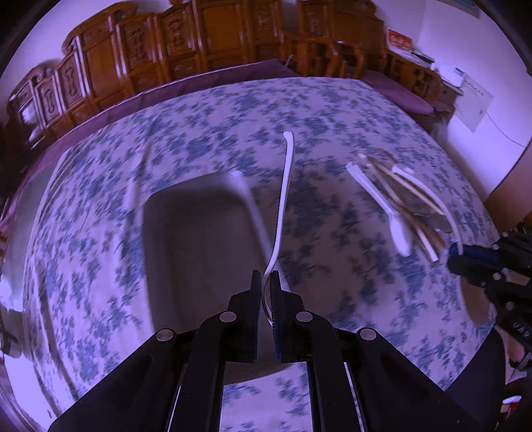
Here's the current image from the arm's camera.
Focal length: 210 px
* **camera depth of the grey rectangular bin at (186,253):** 23.2 cm.
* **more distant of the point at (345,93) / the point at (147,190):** The point at (345,93).
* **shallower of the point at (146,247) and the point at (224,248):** The point at (146,247).
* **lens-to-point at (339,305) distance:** 20.2 cm.
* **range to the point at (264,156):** 31.5 cm.
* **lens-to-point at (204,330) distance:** 7.1 cm.
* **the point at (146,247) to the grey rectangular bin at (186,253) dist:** 5.6 cm.
